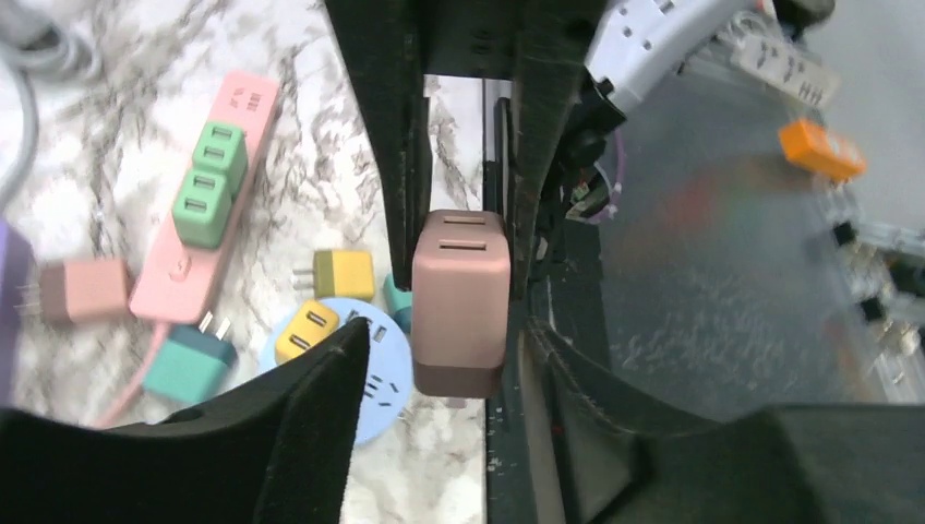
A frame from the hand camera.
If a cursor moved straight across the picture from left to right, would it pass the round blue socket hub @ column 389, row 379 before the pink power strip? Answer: no
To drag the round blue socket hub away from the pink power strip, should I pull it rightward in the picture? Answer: yes
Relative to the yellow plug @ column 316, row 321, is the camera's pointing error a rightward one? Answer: yes
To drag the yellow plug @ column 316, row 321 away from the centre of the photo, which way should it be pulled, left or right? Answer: left
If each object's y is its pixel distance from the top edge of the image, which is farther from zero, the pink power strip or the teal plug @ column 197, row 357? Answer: the teal plug
